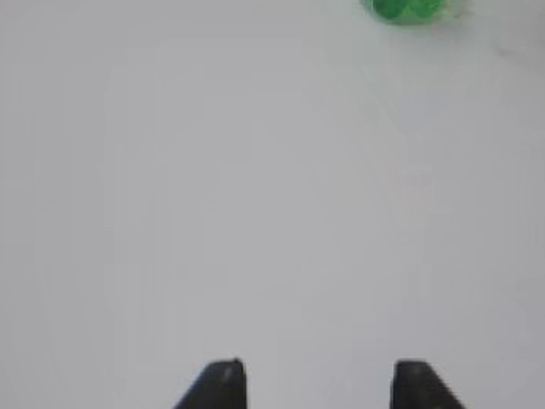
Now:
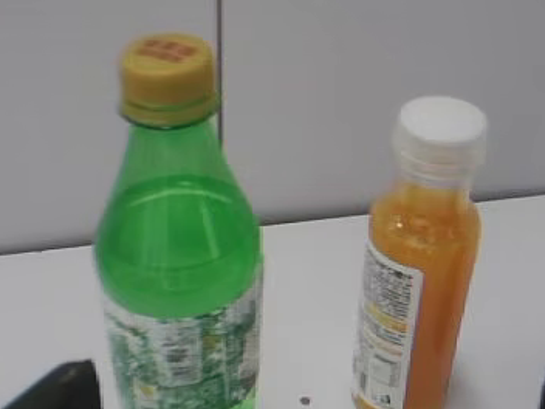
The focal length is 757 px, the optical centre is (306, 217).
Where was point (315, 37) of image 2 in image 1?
out of view
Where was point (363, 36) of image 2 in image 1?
out of view
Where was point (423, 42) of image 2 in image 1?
out of view
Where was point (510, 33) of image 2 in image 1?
out of view
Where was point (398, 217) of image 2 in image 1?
out of view
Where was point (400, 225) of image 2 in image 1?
out of view
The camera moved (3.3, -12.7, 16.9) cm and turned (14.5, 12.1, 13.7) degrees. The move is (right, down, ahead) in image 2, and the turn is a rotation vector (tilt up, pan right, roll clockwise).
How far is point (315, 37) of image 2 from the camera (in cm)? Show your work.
Match in image 1: out of view, so can't triangulate
Estimated depth ≈ 47.6 cm
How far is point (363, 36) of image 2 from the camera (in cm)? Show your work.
Match in image 1: out of view, so can't triangulate
Estimated depth ≈ 48.4 cm
